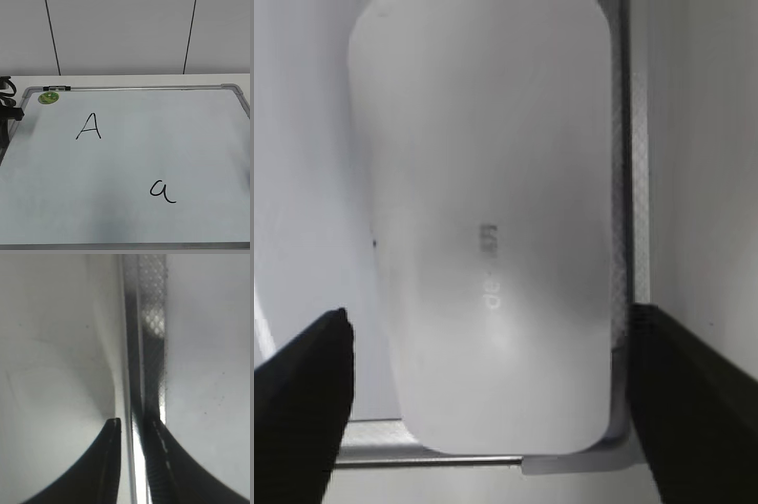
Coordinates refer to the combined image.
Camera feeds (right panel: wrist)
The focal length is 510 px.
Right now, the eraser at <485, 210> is 3.2 centimetres from the gripper tips.
